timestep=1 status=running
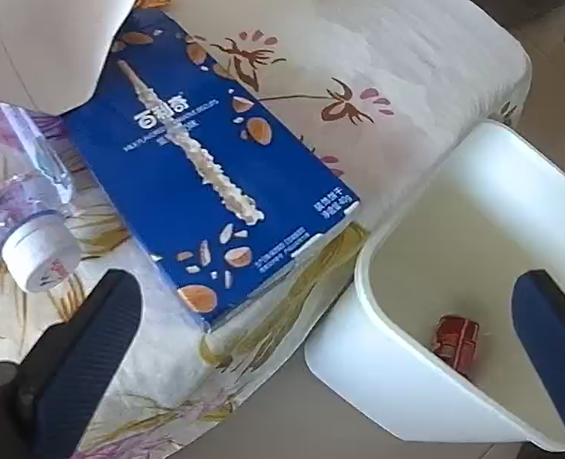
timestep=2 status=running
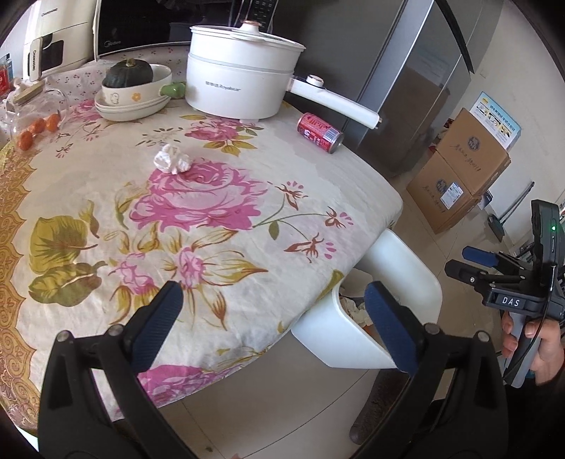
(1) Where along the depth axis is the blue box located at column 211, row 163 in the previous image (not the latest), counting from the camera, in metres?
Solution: 0.205 meters.
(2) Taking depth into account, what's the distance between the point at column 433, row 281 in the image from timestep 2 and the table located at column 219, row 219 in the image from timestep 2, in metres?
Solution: 0.434 meters.
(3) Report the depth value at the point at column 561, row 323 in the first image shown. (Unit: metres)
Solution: 0.082 meters.
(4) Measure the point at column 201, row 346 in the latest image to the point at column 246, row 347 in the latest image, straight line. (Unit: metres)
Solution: 0.043 meters.
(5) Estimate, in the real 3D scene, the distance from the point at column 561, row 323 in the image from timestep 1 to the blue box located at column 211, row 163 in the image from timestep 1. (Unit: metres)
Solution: 0.160 meters.
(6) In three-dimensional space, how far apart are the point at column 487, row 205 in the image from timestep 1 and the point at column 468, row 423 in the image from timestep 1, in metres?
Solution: 0.219 meters.
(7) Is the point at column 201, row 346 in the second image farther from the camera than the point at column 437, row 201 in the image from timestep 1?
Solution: No.
